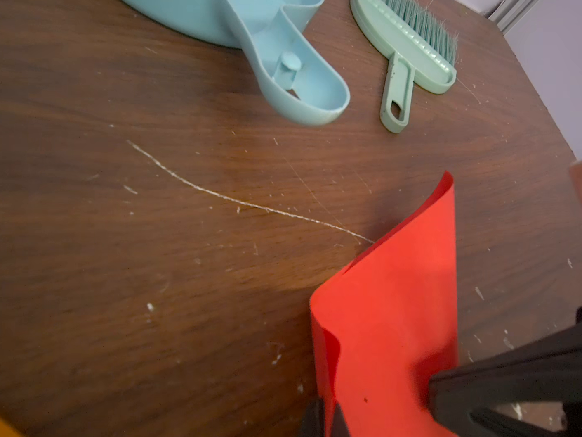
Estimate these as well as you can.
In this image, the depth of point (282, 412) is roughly 0.10 metres.
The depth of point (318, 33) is 0.21 metres.
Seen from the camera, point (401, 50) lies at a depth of 0.24 metres.
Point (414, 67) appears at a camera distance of 0.24 metres.
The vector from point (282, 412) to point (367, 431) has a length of 0.03 metres.
